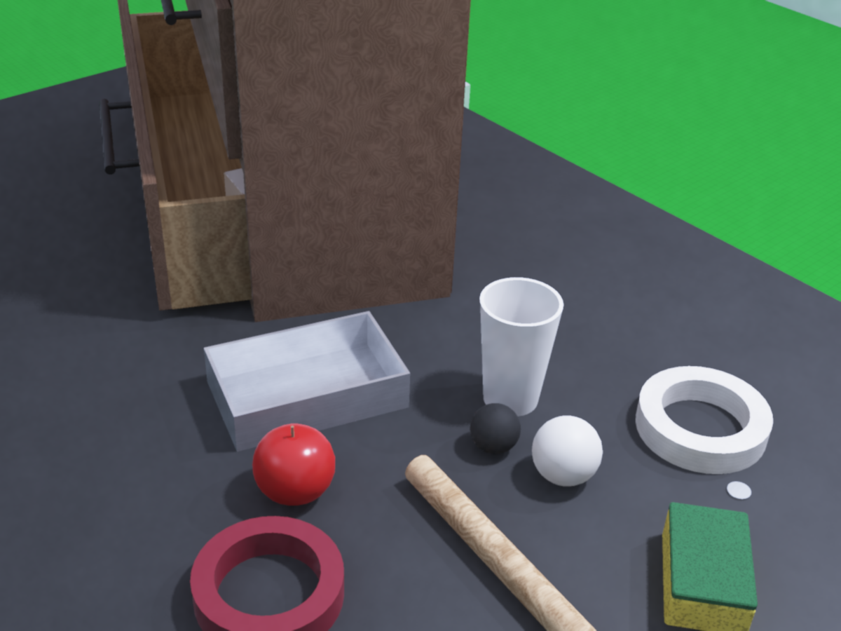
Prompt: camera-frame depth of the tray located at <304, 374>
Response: 98.8 cm

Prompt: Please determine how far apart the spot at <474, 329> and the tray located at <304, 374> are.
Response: 17.7 cm

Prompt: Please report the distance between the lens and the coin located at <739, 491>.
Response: 88.9 cm

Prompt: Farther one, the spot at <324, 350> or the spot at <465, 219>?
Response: the spot at <465, 219>

